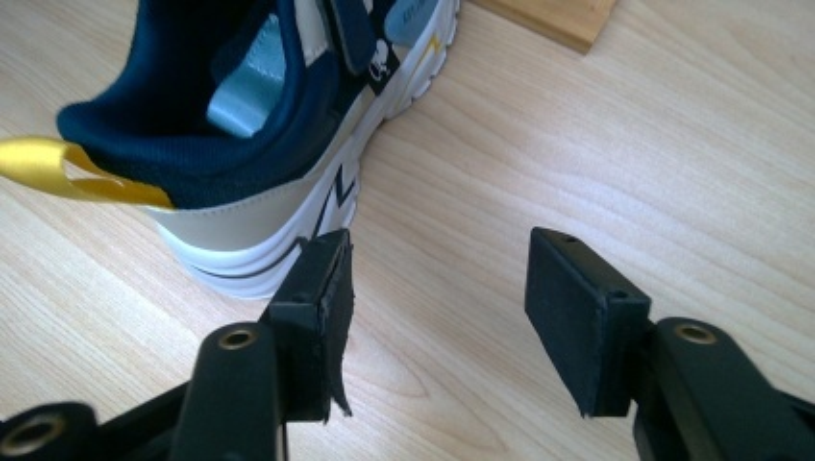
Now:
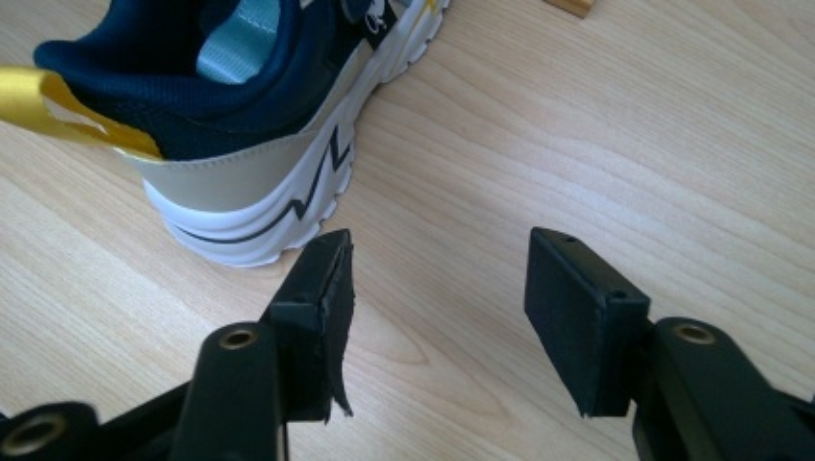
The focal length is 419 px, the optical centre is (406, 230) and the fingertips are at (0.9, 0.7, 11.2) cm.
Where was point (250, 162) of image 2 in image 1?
[257, 207]
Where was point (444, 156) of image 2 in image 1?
[447, 191]
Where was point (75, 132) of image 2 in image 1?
[92, 195]
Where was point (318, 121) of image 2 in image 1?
[322, 164]
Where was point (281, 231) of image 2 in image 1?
[287, 266]
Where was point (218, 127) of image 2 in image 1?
[225, 180]
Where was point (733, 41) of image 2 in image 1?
[734, 77]
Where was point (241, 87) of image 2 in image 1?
[248, 142]
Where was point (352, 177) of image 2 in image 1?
[356, 211]
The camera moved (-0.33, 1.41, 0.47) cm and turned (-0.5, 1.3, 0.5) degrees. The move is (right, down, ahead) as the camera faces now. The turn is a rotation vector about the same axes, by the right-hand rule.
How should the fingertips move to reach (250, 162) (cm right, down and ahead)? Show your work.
Same point in image 1: (257, 207)
Lens distortion: small
Corrected for the turn = (257, 207) rotated by (0.5, -1.3, -0.5) degrees = (246, 204)
Parallax in y = 204 − 162 = 42 px
Pixels from centre = 204 − 230 = -26 px
Depth = (focal length × move down − pixels from centre × move ahead) / parallax = (419 × 1.41 − (-26) × 0.47) / 42 = (590.79 − (-12.22)) / 42 = 603.01 / 42 = 14.4 cm
Right of the camera = (x − centre x) × depth / focal length = (250 − 406) × 14.4 / 419 = -5.4 cm
Down from the camera = (y − centre y) × depth / focal length = (162 − 230) × 14.4 / 419 = -2.3 cm
From the fingertips = (right, down, depth) − fingertips = (-5.4, -2.3, 14.4) − (0.9, 0.7, 11.2) = (-6.3, -3.0, 3.2) cm
Between the fingers? no
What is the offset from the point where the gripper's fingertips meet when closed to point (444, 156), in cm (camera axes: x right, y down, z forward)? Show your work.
Same point in image 1: (447, 191)
Lens distortion: small
Corrected for the turn = (447, 191) rotated by (0.5, -1.3, -0.5) degrees = (437, 187)
Parallax in y = 187 − 156 = 31 px
Pixels from centre = 187 − 230 = -43 px
Depth = (focal length × move down − pixels from centre × move ahead) / parallax = (419 × 1.41 − (-43) × 0.47) / 31 = (590.79 − (-20.21)) / 31 = 611 / 31 = 19.7 cm
Right of the camera = (x − centre x) × depth / focal length = (444 − 406) × 19.7 / 419 = 1.8 cm
Down from the camera = (y − centre y) × depth / focal length = (156 − 230) × 19.7 / 419 = -3.5 cm
From the fingertips = (right, down, depth) − fingertips = (1.8, -3.5, 19.7) − (0.9, 0.7, 11.2) = (0.9, -4.2, 8.5) cm
Between the fingers? no
